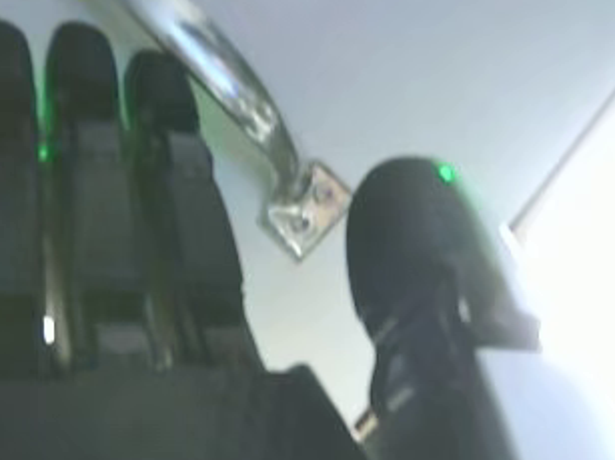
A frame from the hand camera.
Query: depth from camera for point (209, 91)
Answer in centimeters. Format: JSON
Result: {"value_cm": 19.3}
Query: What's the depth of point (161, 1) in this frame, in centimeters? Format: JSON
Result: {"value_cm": 18.4}
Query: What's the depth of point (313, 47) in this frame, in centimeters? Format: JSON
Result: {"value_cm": 22.4}
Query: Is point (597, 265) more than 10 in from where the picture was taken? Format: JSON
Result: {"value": true}
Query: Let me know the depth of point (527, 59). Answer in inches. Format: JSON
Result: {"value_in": 10.1}
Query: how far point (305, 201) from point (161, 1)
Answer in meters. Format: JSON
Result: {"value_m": 0.077}
